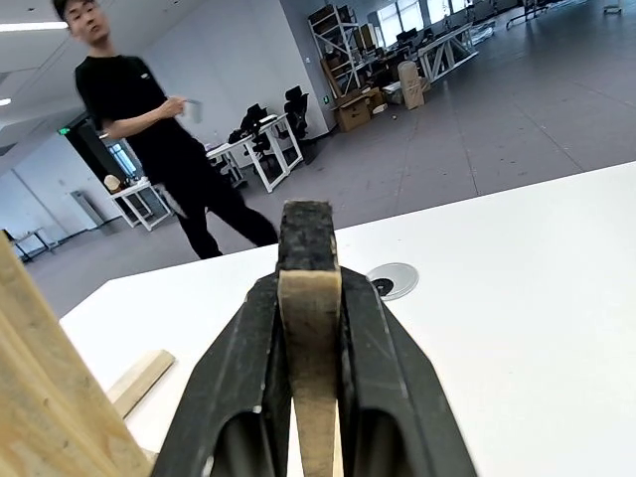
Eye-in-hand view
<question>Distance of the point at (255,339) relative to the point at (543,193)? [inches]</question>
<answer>14.6 in</answer>
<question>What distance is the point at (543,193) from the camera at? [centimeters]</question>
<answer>32.0 cm</answer>
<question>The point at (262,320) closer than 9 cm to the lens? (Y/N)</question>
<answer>Y</answer>
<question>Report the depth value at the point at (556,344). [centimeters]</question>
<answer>19.6 cm</answer>
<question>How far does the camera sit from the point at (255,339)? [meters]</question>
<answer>0.065 m</answer>
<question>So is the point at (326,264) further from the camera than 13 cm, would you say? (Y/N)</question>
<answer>N</answer>
